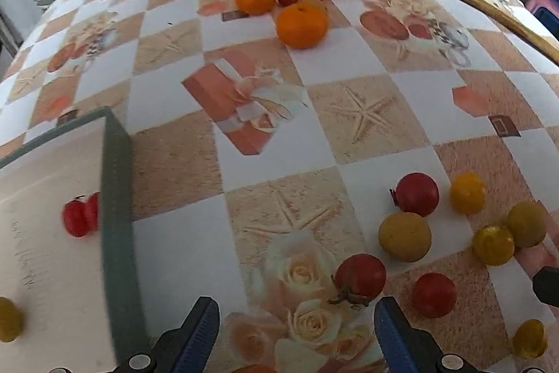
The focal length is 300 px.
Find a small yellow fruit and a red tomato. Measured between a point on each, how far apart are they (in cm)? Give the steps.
Small yellow fruit: at (403, 234), depth ≈ 13.4 cm
Red tomato: at (433, 290), depth ≈ 12.6 cm
Difference across the image ≈ 2.8 cm
Depth difference = 13.4 - 12.6 = 0.8 cm
Distance = √(difference across the image² + depth difference²) = √(2.8² + 0.8²) = 2.9 cm
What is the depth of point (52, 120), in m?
0.19
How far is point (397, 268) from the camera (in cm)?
14.4
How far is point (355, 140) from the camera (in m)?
0.17
